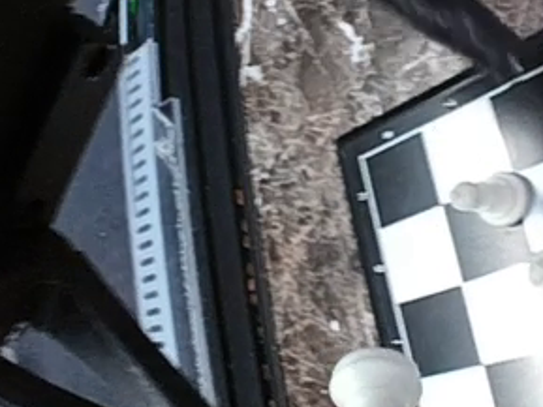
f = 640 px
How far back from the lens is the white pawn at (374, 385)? 104 mm
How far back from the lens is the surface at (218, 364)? 363 mm
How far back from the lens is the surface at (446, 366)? 234 mm
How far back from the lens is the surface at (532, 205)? 212 mm
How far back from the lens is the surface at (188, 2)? 406 mm
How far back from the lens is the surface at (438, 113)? 242 mm
